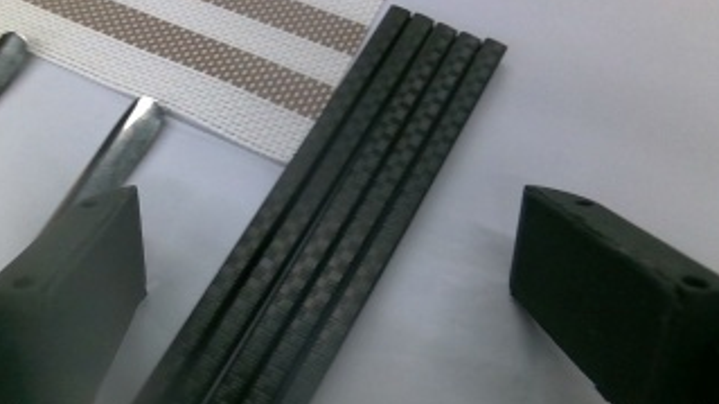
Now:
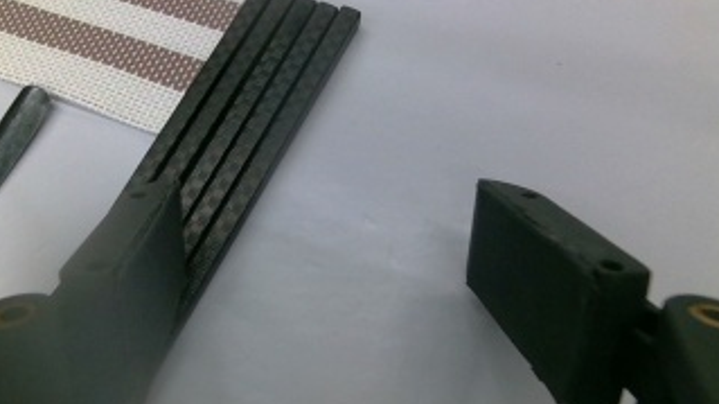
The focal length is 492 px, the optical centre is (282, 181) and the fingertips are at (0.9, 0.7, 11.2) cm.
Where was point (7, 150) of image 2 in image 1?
[116, 166]
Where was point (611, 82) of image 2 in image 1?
out of view
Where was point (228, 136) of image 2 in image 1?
[366, 173]
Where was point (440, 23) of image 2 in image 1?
[590, 64]
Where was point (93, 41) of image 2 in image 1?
[208, 54]
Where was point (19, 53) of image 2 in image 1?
[128, 60]
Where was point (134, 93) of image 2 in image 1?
[254, 114]
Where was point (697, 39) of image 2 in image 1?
out of view
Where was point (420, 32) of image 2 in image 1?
[568, 73]
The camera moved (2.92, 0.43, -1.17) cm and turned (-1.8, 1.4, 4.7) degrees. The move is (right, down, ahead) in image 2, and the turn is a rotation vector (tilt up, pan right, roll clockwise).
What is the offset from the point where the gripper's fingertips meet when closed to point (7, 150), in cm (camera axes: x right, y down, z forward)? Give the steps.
Match in image 1: (116, 166)
Lens distortion: small
Without the rotation = (116, 166) rotated by (1.8, -1.4, -4.7) degrees = (101, 165)
Parallax in x = 101 - 7 = 94 px
Pixels from centre = 101 - 282 = -181 px
Depth = (focal length × move right - pixels from centre × move ahead) / parallax = (492 × 2.92 - (-181) × (-1.17)) / 94 = (1436.64 - 211.77) / 94 = 1224.87 / 94 = 13.0 cm
Right of the camera = (x - centre x) × depth / focal length = (7 - 282) × 13.0 / 492 = -7.3 cm
Down from the camera = (y - centre y) × depth / focal length = (150 - 181) × 13.0 / 492 = -0.8 cm
From the fingertips = (right, down, depth) - fingertips = (-7.3, -0.8, 13.0) - (0.9, 0.7, 11.2) = (-8.2, -1.5, 1.8) cm
Would closing now pinch that exact spot? no
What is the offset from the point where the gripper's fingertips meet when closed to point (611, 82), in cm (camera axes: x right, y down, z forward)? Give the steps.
Match in image 1: out of view, so can't triangulate
Depth ≈ 12.9 cm
Right of the camera = (x - centre x) × depth / focal length = (611 - 282) × 12.9 / 492 = 8.6 cm
Down from the camera = (y - centre y) × depth / focal length = (82 - 181) × 12.9 / 492 = -2.6 cm
From the fingertips = (right, down, depth) - fingertips = (8.6, -2.6, 12.9) - (0.9, 0.7, 11.2) = (7.7, -3.3, 1.7) cm
Would closing now pinch that exact spot? no
